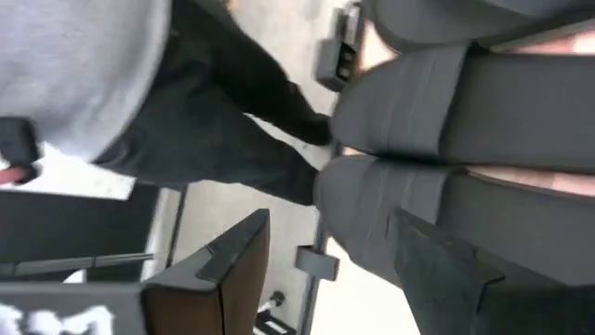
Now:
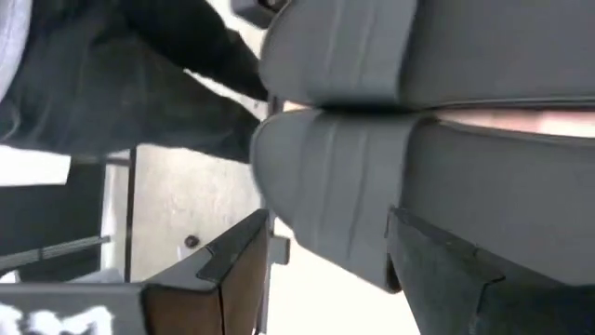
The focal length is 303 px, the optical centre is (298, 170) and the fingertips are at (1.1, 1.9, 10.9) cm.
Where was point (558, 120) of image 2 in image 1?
[566, 181]
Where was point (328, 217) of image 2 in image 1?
[377, 239]
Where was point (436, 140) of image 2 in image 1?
[467, 188]
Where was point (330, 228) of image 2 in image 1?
[379, 248]
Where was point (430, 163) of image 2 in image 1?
[461, 204]
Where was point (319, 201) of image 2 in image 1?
[371, 227]
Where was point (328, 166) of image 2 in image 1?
[380, 200]
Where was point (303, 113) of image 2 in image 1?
[364, 159]
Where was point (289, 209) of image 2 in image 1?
[344, 233]
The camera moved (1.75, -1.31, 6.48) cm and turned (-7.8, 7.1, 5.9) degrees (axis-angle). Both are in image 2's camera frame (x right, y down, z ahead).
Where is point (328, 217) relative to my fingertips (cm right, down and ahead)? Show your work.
Match in image 1: (377, 239)
Lens distortion: small
Corrected for the turn = (377, 239) rotated by (7.8, -7.1, -5.9) degrees = (341, 189)
Parallax in y = 189 - 217 = -28 px
Pixels from centre = 189 - 170 = 19 px
Depth = (focal length * move down - pixels from centre * move ahead) / parallax = (303 * (-1.31) - 19 * 6.48) / (-28) = (-396.93 - 123.12) / (-28) = -520.05 / (-28) = 18.6 cm
Right of the camera = (x - centre x) * depth / focal length = (328 - 298) * 18.6 / 303 = 1.8 cm
Down from the camera = (y - centre y) * depth / focal length = (217 - 170) * 18.6 / 303 = 2.9 cm
From the fingertips = (right, down, depth) - fingertips = (1.8, 2.9, 18.6) - (1.1, 1.9, 10.9) = (0.7, 1.0, 7.7) cm
Is that point where the fingertips would close? no
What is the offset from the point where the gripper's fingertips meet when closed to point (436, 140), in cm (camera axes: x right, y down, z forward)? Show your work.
Match in image 1: (467, 188)
Lens distortion: small
Corrected for the turn = (467, 188) rotated by (7.8, -7.1, -5.9) degrees = (420, 132)
Parallax in x = 420 - 436 = -16 px
Pixels from centre = 420 - 298 = 122 px
Depth = (focal length * move right - pixels from centre * move ahead) / parallax = (303 * 1.75 - 122 * 6.48) / (-16) = (530.25 - 790.56) / (-16) = -260.31 / (-16) = 16.3 cm
Right of the camera = (x - centre x) * depth / focal length = (436 - 298) * 16.3 / 303 = 7.4 cm
Down from the camera = (y - centre y) * depth / focal length = (140 - 170) * 16.3 / 303 = -1.6 cm
From the fingertips = (right, down, depth) - fingertips = (7.4, -1.6, 16.3) - (1.1, 1.9, 10.9) = (6.3, -3.5, 5.4) cm
Is that point where the fingertips would close? no
